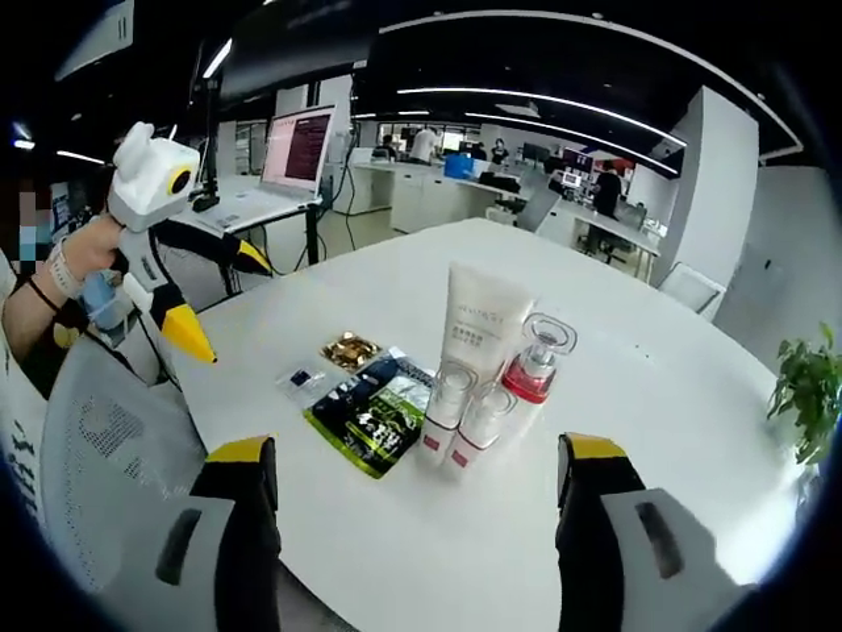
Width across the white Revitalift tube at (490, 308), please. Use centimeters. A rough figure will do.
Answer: About 5 cm
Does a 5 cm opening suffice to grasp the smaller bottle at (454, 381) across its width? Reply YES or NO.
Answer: YES
